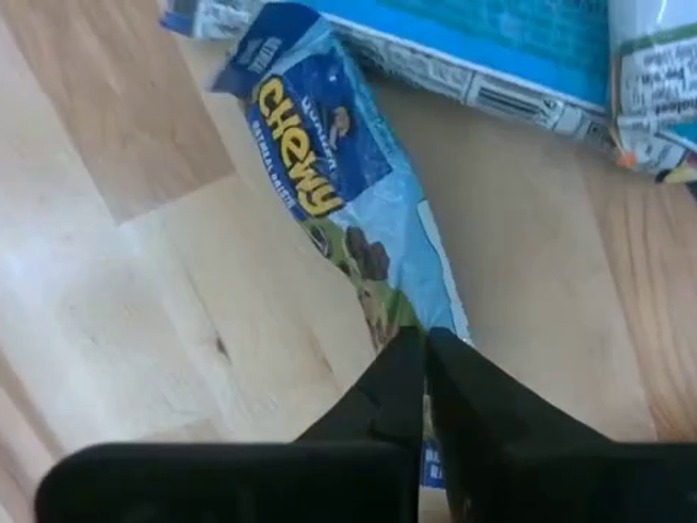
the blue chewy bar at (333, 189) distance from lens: 3.9 inches
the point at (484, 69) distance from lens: 3.7 inches
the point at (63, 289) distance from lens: 6.6 inches
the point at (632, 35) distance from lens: 3.0 inches
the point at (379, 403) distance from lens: 2.7 inches
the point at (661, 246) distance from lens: 4.6 inches
